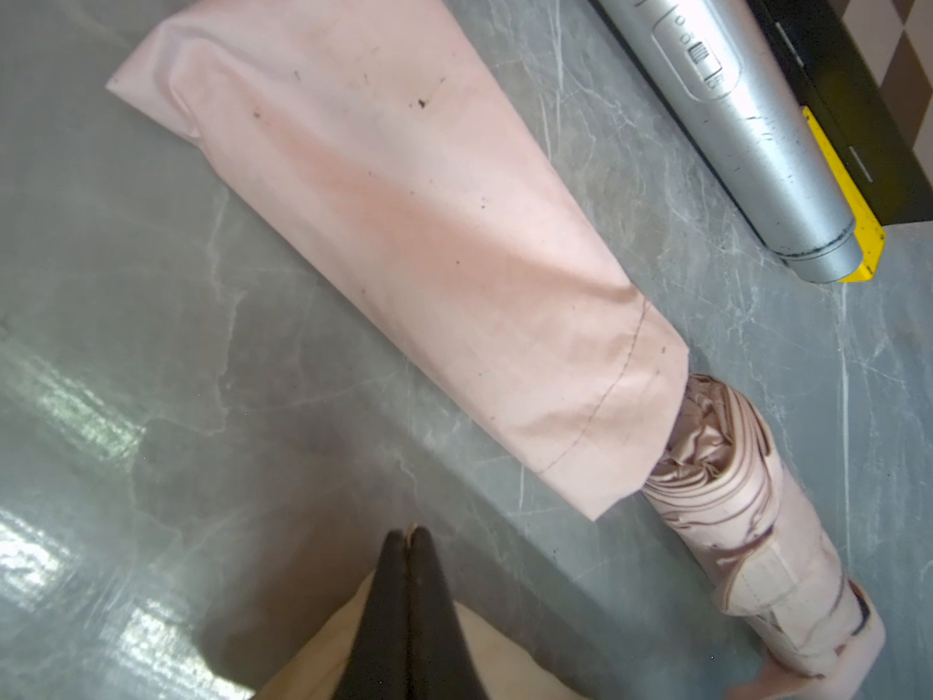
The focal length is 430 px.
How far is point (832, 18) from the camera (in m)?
0.174
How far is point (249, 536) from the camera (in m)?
0.124
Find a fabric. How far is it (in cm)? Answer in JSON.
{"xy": [319, 73], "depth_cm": 10.9}
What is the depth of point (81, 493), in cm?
11.0
